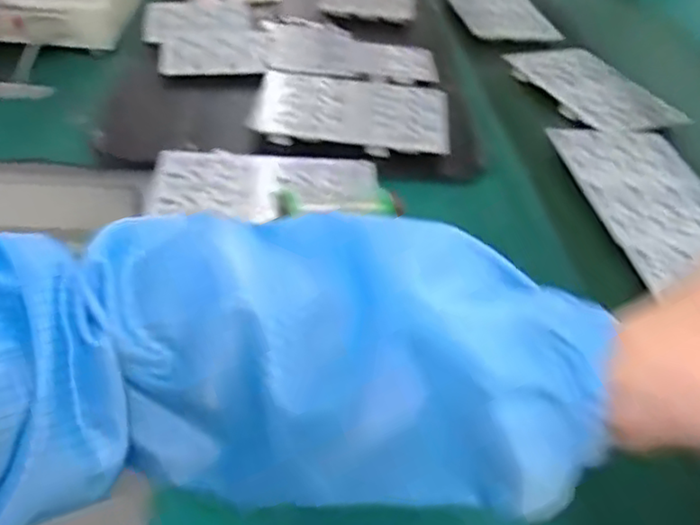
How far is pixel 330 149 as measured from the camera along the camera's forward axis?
66.2cm

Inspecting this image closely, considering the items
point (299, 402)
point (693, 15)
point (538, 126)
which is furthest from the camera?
point (693, 15)

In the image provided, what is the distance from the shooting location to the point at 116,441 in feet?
0.879

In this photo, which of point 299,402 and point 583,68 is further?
point 583,68

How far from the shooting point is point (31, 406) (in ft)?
0.789

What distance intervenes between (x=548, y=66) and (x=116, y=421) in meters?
0.779

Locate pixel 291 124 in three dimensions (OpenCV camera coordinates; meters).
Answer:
(-0.063, -0.149, 0.694)

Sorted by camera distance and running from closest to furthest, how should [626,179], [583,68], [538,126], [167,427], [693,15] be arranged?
[167,427], [626,179], [538,126], [583,68], [693,15]

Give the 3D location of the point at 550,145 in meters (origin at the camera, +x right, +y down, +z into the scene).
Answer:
(0.221, -0.129, 0.718)

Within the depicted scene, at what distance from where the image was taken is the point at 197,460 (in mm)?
293

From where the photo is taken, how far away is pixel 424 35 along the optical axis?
915 mm

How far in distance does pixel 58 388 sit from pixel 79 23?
78.2cm

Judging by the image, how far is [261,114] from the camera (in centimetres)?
70.5

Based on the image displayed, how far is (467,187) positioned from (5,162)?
506 mm

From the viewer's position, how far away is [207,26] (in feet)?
2.799

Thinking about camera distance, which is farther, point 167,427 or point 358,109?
point 358,109

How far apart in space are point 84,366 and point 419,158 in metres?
0.486

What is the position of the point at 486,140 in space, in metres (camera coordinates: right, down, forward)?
(0.150, -0.135, 0.714)

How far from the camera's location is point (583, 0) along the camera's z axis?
144.4 centimetres

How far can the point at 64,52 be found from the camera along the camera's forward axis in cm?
88.3

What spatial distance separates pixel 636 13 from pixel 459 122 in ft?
3.004

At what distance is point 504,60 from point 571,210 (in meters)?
0.327

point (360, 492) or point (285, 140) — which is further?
point (285, 140)
